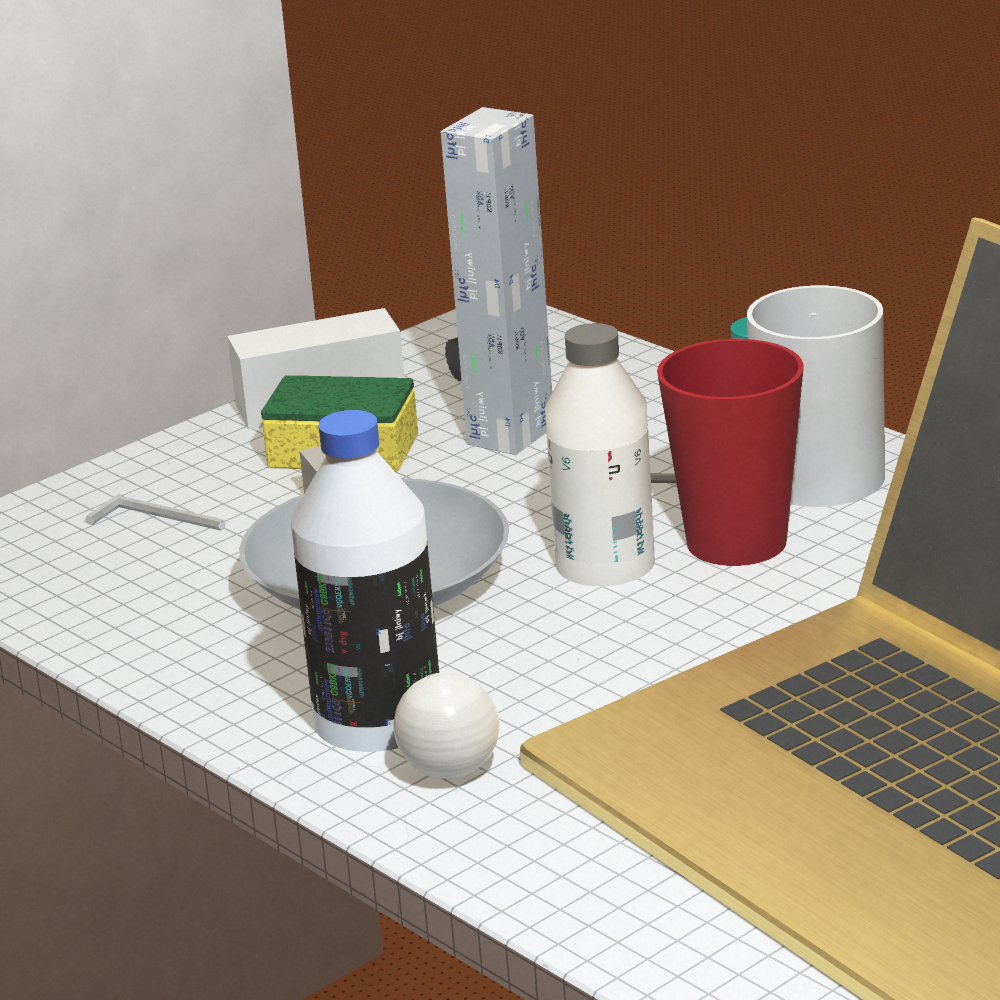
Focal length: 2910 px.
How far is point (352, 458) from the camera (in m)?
1.475
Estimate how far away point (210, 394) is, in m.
2.244
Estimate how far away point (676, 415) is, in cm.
164.6
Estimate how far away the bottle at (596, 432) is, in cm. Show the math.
Real size ≈ 15.2 cm
Edges: (590, 323), (606, 585)
Size in the image = √((606 - 590)² + (585 - 323)²) = 262 px
Depth = focal length · real size / size in the image = 2910 · 15.2 / 262 = 168.8 cm
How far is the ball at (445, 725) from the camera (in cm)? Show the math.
Real size ≈ 5.4 cm
Edges: (409, 762), (483, 688)
Size in the image = √((483 - 409)² + (762 - 688)²) = 105 px
Depth = focal length · real size / size in the image = 2910 · 5.4 / 105 = 149.7 cm
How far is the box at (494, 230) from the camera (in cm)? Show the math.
Real size ≈ 21.8 cm
Edges: (486, 108), (509, 453)
Size in the image = √((509 - 486)² + (453 - 108)²) = 346 px
Depth = focal length · real size / size in the image = 2910 · 21.8 / 346 = 183.3 cm
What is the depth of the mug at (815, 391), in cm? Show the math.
Real size ≈ 13.5 cm
Edges: (814, 286), (817, 506)
Size in the image = √((817 - 814)² + (506 - 286)²) = 220 px
Depth = focal length · real size / size in the image = 2910 · 13.5 / 220 = 178.6 cm
